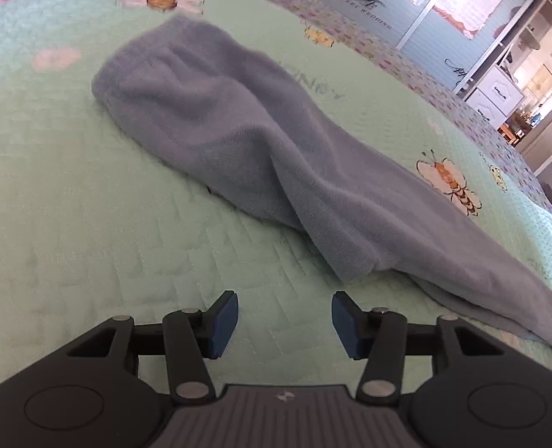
Of the pale green quilted bedspread seen at (56, 210) and the grey-blue fleece garment seen at (222, 121), the more distant from the viewpoint is the grey-blue fleece garment.
The range from the camera to pixel (303, 51) is 473mm.
The distance from the pale green quilted bedspread seen at (56, 210) to the grey-blue fleece garment seen at (222, 121) is 122mm.
Pixel (247, 276) appears at a camera distance of 172mm.
The additional distance from the camera to pixel (511, 91), beyond pixel (232, 343), is 1504mm.
The distance between the lens and pixel (253, 352) is 147mm.
